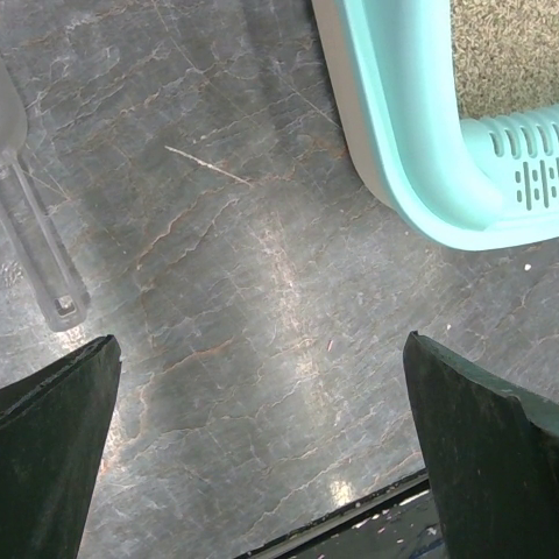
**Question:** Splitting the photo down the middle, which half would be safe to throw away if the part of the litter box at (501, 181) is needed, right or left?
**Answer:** left

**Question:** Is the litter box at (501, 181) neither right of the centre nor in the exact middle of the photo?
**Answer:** no

